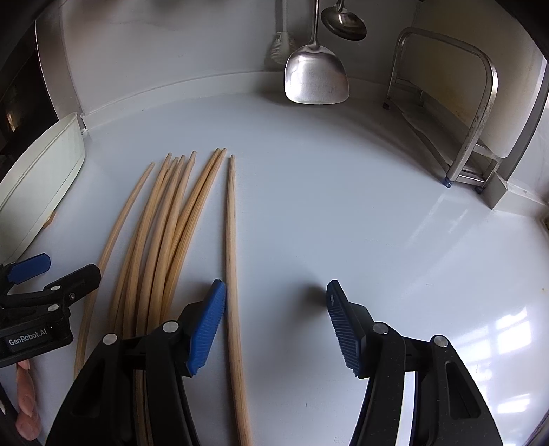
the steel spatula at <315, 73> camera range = 24.8 cm
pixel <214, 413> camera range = 7.8 cm
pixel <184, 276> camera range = 13.1 cm
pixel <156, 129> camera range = 26.8 cm
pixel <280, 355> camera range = 10.1 cm
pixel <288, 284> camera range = 12.8 cm
